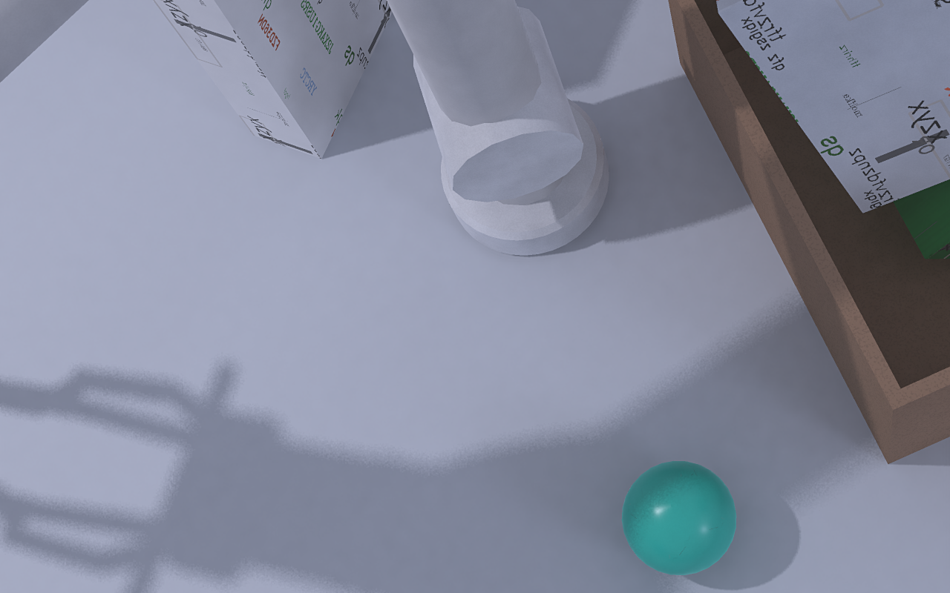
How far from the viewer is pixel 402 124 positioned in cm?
120.1

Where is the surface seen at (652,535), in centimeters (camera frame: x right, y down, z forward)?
(10.1, 13.7, 101.5)

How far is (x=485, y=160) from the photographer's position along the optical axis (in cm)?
102.2

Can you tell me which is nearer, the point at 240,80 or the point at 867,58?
the point at 867,58

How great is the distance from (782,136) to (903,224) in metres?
0.097

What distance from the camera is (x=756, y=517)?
1067 mm

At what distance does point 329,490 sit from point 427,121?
259mm

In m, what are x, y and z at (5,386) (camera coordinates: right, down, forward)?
(-0.315, 0.060, 1.193)

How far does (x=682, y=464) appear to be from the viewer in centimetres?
103.3

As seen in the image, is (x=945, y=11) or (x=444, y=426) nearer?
(x=945, y=11)

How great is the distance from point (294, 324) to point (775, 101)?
0.345m

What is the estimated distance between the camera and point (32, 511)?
1159 millimetres

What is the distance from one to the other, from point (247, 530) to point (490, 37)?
1.237 feet

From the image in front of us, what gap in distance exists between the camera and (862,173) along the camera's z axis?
100.2 centimetres

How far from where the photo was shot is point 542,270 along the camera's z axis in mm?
1146

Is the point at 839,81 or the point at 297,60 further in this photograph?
the point at 297,60

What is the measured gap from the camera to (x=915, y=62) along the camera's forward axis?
93.2 centimetres

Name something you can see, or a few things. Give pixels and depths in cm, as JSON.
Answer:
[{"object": "ball", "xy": [679, 517], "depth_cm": 100.9}]
